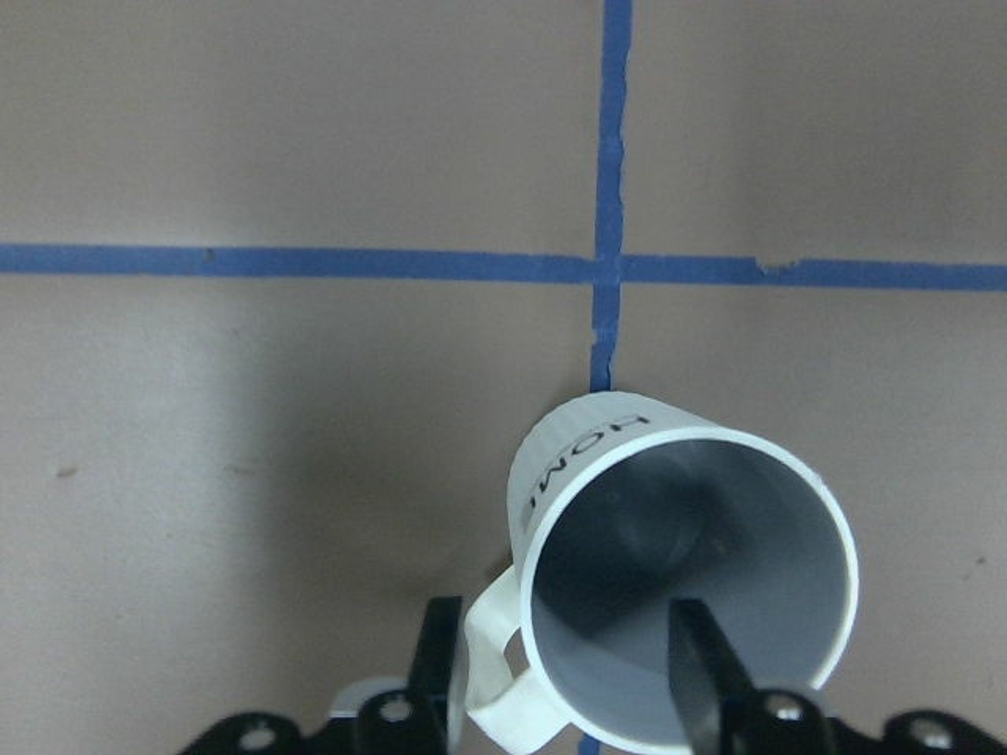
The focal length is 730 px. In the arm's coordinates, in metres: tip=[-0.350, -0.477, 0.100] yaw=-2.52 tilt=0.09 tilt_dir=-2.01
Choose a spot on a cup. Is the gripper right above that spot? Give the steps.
Cup: at (645, 504)
Spot straight below the gripper: (521, 516)
Error right in the image ≈ 0.045 m
Error up in the image ≈ 0.003 m
Image right, in the arm's axes = (cos(yaw), sin(yaw)) = (cos(-2.52), sin(-2.52)) = (-0.813, -0.582)
Image up, in the arm's axes = (-sin(yaw), cos(yaw)) = (0.582, -0.813)
Move = error right · image right + error up · image up = 0.045 · (-0.813, -0.582) + 0.003 · (0.582, -0.813) = (-0.035, -0.029) m
Target = tip + move = (-0.350, -0.477) + (-0.035, -0.029) = (-0.385, -0.506) m
Length of the move = √((-0.035)² + (-0.029)²) = 0.045 m
Lined up (within 0.02 m)? 0.045 ≥ 0.02, so no
